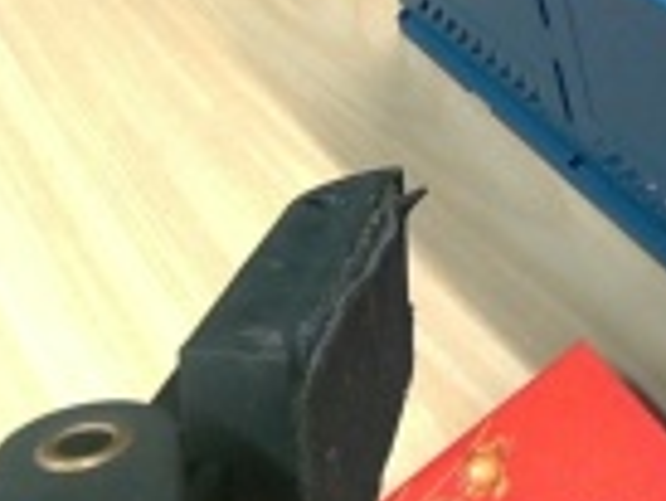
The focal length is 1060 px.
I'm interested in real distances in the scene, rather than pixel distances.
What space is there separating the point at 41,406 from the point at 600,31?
0.177 metres

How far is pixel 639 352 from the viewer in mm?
249

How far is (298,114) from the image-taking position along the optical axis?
0.327m

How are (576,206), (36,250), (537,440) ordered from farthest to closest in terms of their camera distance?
(36,250) → (576,206) → (537,440)

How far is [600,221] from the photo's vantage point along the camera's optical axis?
0.272 metres

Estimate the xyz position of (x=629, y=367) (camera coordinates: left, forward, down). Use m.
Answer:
(-0.071, 0.248, 0.028)

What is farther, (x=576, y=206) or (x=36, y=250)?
(x=36, y=250)

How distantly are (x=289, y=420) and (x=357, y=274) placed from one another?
0.56 inches

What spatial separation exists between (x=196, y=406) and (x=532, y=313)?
20.0cm

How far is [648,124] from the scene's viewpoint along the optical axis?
221mm

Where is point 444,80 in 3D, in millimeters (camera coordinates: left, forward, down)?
(-34, 315, -51)

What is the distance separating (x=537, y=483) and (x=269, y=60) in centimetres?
17.8

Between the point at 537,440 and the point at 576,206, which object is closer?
the point at 537,440

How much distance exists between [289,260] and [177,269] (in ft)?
0.758

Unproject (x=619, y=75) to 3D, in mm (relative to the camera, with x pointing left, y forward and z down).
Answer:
(-61, 218, -37)

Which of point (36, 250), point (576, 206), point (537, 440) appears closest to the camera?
point (537, 440)

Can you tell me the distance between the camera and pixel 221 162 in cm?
32.6

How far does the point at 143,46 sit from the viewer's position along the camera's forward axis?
36.5 centimetres

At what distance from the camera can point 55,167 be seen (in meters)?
0.348

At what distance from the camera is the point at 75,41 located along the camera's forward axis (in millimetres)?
377

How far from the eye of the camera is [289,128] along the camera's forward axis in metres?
0.325
